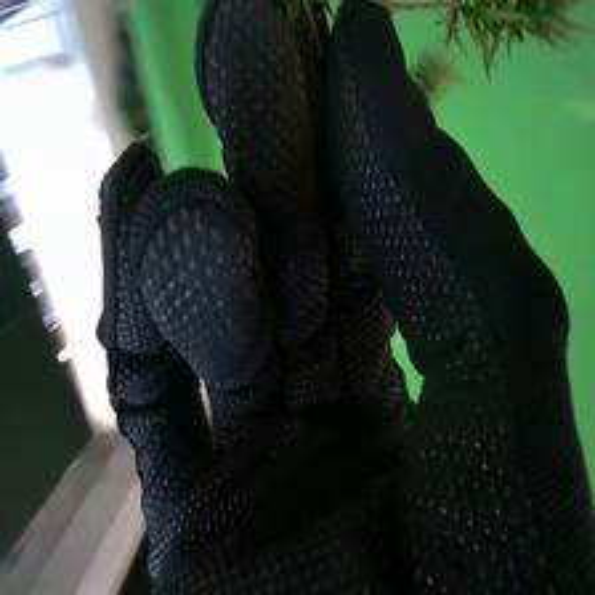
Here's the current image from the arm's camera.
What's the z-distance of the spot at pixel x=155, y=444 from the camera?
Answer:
0.097 meters
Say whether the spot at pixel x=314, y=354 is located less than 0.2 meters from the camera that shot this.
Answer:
Yes
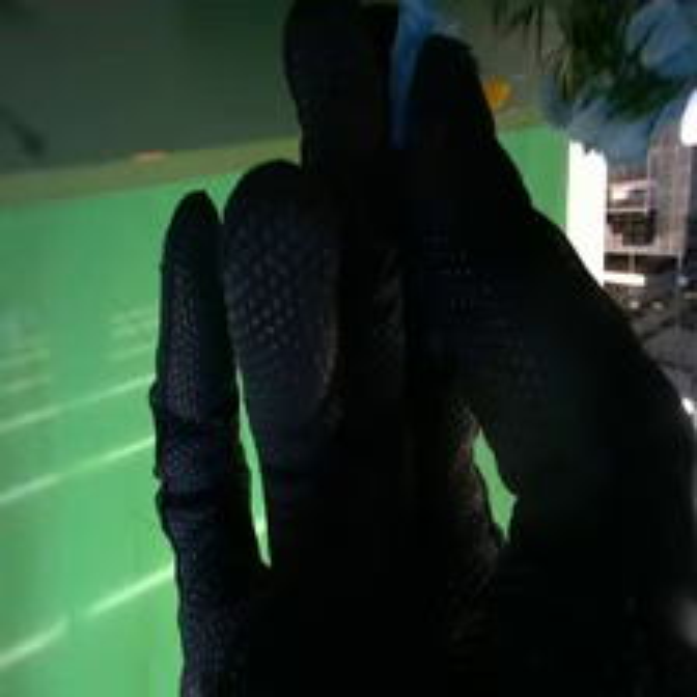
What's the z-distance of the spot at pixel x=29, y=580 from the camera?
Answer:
0.409 meters
